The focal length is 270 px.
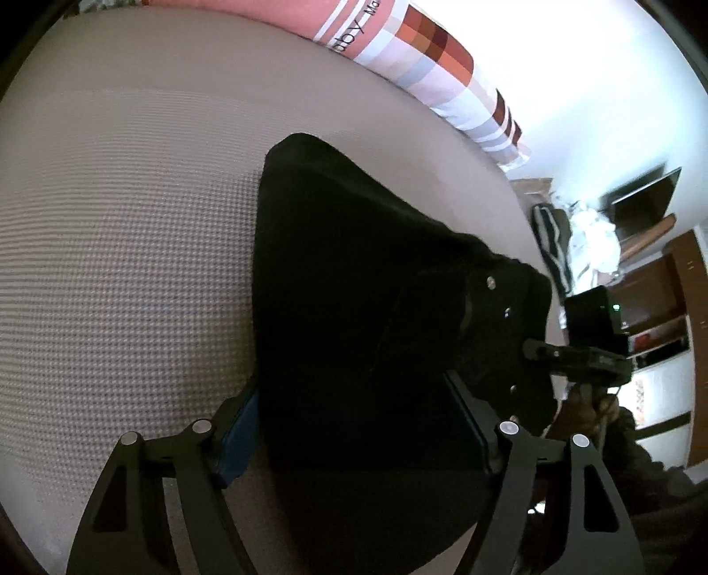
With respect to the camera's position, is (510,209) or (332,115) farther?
(510,209)

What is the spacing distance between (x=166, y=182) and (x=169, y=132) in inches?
1.78

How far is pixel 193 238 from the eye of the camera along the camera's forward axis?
118mm

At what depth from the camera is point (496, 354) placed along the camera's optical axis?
18.7cm

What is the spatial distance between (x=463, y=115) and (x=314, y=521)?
63.2cm

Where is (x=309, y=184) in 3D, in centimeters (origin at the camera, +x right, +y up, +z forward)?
(-2.4, 6.1, 13.4)

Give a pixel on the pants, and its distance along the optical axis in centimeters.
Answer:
(354, 310), 12.9 centimeters

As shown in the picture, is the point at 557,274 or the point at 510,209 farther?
the point at 557,274

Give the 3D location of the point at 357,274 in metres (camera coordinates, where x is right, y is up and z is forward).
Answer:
(0.001, 0.013, 0.133)

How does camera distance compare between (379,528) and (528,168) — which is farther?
(528,168)

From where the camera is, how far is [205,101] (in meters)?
0.141

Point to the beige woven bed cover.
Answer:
(111, 266)

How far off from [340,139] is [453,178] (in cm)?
20.8

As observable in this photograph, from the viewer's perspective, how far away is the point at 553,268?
2.456 feet

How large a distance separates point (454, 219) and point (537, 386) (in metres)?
0.206

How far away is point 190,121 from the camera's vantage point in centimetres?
13.0

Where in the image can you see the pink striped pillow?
(398, 58)

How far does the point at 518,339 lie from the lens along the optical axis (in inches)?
8.12

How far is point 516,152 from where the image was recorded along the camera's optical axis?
561 mm

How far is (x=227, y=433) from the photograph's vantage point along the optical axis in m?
0.071
